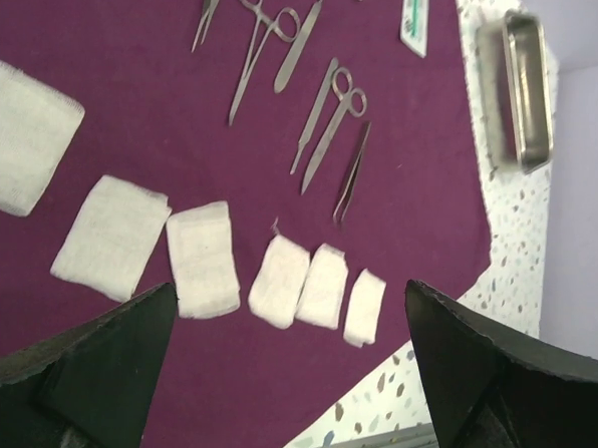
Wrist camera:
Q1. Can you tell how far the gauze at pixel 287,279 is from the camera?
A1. ~329 millimeters

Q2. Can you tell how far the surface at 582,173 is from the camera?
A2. ~778 millimeters

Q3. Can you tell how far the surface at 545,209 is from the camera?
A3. ~774 millimeters

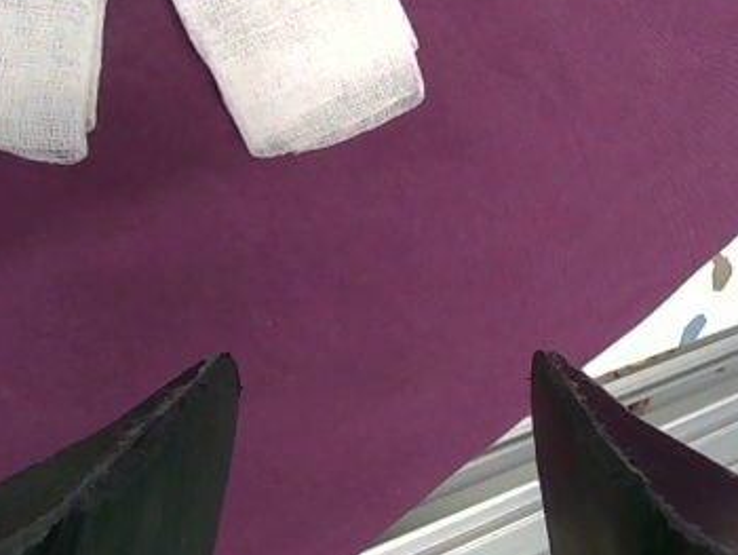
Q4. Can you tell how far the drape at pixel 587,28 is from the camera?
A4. ~222 millimeters

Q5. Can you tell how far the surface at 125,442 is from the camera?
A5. ~103 millimeters

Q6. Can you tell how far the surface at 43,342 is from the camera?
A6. ~193 millimeters

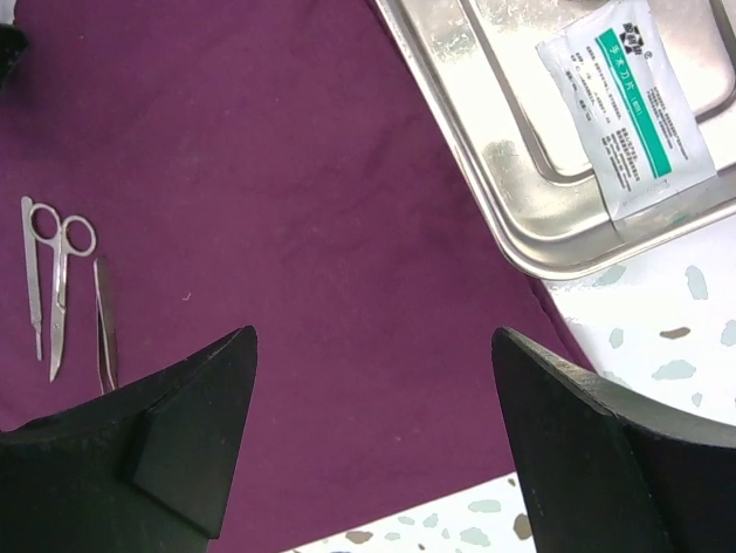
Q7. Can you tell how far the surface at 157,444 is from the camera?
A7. ~83 millimeters

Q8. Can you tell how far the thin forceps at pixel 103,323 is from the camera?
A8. ~327 millimeters

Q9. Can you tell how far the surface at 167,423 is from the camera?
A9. ~87 millimeters

